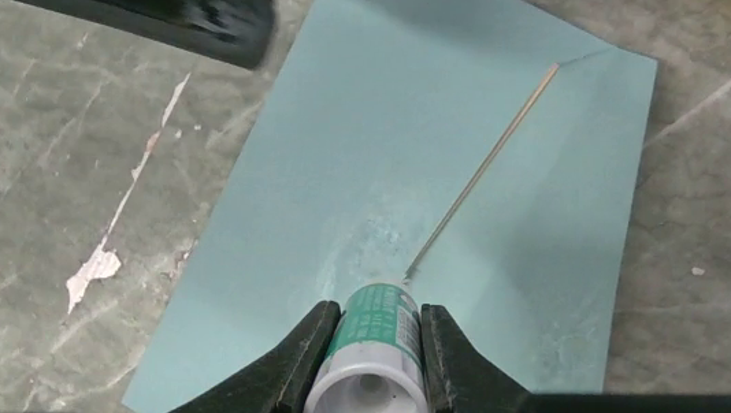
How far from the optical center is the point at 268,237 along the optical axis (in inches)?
9.60

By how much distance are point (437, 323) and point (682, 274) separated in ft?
0.44

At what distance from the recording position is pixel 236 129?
0.25 m

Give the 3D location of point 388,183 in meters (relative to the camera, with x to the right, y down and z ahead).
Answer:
(0.009, -0.009, 0.233)

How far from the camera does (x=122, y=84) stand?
260 mm

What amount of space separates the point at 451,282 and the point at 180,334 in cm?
11.7

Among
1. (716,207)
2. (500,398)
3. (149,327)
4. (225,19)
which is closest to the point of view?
(500,398)

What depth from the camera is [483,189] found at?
225 millimetres

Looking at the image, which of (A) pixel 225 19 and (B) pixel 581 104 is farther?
(B) pixel 581 104

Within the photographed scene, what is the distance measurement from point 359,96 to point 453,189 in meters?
0.05

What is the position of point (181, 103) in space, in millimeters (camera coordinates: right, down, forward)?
(-76, -42, 254)

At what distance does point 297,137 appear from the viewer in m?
0.24

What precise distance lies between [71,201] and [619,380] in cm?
23.8

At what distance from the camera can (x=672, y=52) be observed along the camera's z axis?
0.21 meters

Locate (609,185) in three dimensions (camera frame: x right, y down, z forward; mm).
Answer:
(89, -8, 211)

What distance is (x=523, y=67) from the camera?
0.22 meters

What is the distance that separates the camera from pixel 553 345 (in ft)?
0.71

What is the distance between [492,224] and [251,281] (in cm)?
10.0

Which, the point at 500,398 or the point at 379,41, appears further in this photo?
the point at 379,41

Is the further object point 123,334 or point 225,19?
point 123,334

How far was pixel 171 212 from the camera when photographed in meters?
0.26

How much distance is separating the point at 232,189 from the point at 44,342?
11.2 centimetres

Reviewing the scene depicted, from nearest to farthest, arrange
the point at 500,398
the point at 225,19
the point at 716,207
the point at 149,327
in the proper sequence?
the point at 500,398, the point at 225,19, the point at 716,207, the point at 149,327
